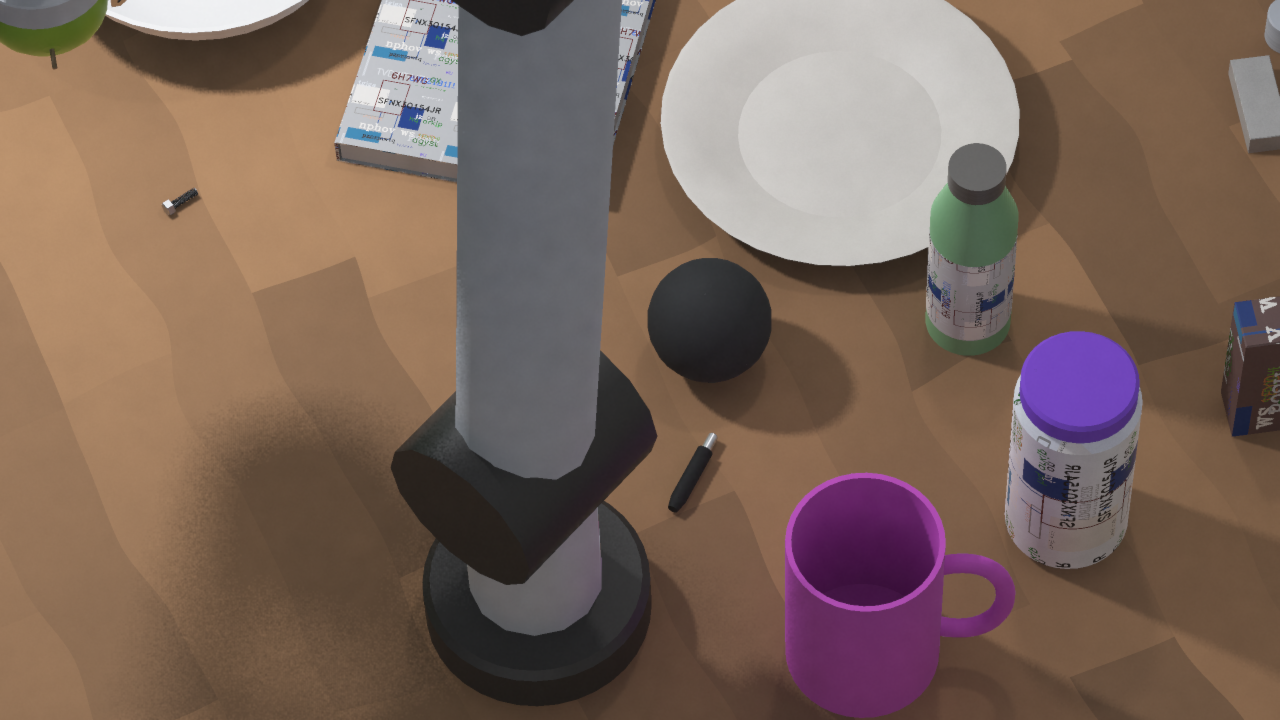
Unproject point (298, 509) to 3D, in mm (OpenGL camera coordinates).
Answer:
(-181, -79, -2427)

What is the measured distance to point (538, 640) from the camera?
2.341 meters

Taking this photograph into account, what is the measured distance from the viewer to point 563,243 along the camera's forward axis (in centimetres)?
201.8

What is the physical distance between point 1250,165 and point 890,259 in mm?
215

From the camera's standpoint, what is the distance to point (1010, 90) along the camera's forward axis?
99.80 inches

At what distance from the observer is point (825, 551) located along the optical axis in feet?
7.709

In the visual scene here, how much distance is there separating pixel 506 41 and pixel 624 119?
2.239ft

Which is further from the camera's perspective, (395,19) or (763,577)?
(395,19)

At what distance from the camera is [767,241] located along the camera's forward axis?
8.163ft

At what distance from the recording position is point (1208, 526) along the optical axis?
2.406 meters

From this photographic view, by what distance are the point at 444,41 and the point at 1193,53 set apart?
1.379ft

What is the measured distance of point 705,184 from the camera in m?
2.512

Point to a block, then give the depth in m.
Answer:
(1256, 102), 2.534 m

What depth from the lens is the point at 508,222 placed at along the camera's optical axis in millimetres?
2001

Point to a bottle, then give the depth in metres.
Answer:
(972,254), 2.384 metres

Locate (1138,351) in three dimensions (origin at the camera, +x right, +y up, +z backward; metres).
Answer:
(0.268, 0.005, -2.465)

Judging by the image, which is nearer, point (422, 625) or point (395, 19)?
point (422, 625)

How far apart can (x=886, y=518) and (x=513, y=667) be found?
20.5 centimetres

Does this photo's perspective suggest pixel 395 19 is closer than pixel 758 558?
No
